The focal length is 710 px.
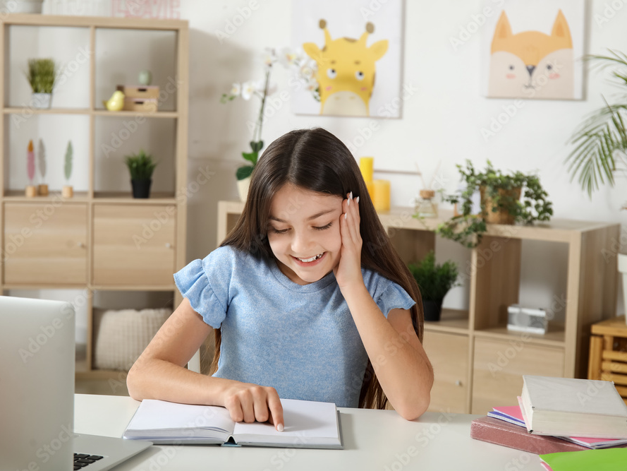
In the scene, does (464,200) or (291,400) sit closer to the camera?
(291,400)

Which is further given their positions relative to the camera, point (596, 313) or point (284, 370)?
point (596, 313)

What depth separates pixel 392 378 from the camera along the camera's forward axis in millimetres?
1312

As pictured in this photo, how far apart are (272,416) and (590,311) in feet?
5.70

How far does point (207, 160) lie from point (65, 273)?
0.86 meters

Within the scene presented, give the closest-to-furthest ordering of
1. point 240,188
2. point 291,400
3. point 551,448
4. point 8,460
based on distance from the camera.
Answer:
point 8,460 < point 551,448 < point 291,400 < point 240,188

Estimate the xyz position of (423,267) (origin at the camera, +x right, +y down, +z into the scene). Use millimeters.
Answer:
(421, 124, 2709)

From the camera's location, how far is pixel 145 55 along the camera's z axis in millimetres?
3518

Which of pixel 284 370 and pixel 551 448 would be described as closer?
pixel 551 448

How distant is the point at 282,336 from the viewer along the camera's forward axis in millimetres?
1487

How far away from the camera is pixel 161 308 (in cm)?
356

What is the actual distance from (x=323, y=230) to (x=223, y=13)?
7.74 feet

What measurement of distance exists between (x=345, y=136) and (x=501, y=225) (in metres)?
0.96

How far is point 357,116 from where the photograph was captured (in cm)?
316

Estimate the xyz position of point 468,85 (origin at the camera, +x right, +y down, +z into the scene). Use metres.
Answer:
(0.65, -0.63, 2.95)

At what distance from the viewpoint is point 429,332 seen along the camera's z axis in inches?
105

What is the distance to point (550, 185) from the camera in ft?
9.28

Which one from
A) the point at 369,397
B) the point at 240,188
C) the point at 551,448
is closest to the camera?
the point at 551,448

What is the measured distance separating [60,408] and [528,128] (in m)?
2.36

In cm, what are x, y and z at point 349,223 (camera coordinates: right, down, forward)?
(7, -2, 140)

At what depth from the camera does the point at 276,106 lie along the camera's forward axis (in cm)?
333

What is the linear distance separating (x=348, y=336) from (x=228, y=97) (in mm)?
2148

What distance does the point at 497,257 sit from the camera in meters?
2.67
